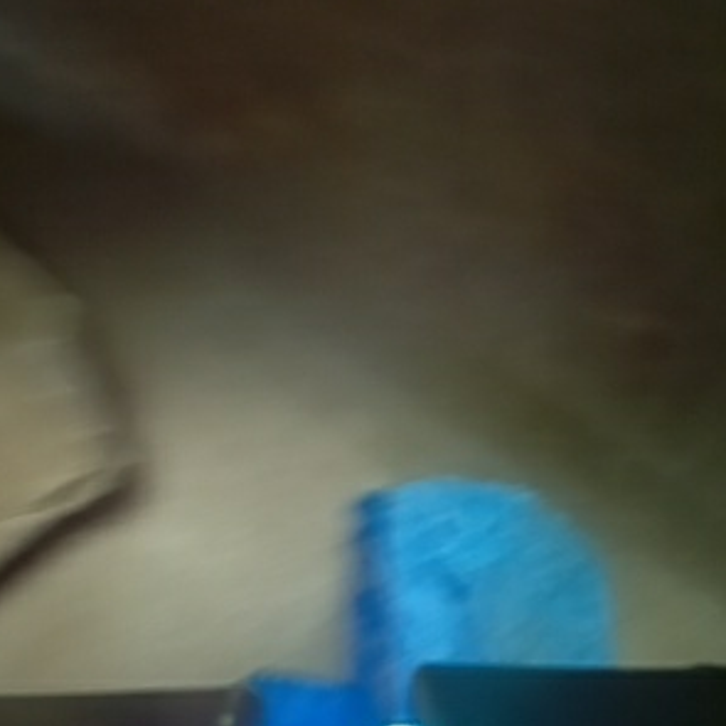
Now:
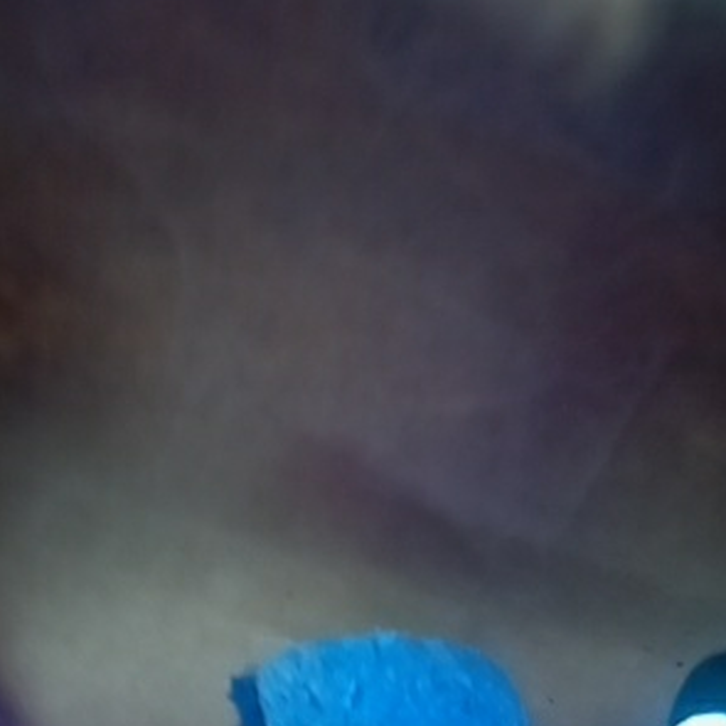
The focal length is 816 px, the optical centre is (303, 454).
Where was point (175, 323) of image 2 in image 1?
[392, 166]
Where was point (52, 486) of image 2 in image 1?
[228, 287]
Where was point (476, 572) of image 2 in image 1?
[594, 479]
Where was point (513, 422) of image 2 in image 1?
[676, 351]
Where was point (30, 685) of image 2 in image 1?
[161, 456]
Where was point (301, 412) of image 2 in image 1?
[480, 284]
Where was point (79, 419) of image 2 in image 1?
[270, 233]
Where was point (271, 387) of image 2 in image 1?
[460, 253]
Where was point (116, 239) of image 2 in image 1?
[369, 68]
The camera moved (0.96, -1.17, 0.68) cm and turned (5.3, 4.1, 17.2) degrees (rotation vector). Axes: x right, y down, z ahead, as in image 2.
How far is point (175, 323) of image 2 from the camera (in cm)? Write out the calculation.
Same point in image 1: (392, 166)
Lens distortion: small
Without the rotation = (392, 166) rotated by (-5.3, -4.1, -17.2) degrees = (257, 243)
Shift in x = 257 − 175 = 82 px
Pixels from centre = 257 − 303 = -46 px
Depth = (focal length × move right − pixels from centre × move ahead) ÷ shift = (816 × 0.96 − (-46) × 0.68) ÷ 82 = (783.36 − (-31.28)) ÷ 82 = 814.64 ÷ 82 = 9.9 cm
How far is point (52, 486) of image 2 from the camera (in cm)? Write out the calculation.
Same point in image 1: (228, 287)
Lens distortion: small
Without the rotation = (228, 287) rotated by (-5.3, -4.1, -17.2) degrees = (136, 400)
Shift in y = 400 − 486 = -86 px
Pixels from centre = 400 − 454 = -54 px
Depth = (focal length × move down − pixels from centre × move ahead) ÷ shift = (816 × (-1.17) − (-54) × 0.68) ÷ (-86) = (-954.72 − (-36.72)) ÷ (-86) = -918 ÷ (-86) = 10.7 cm
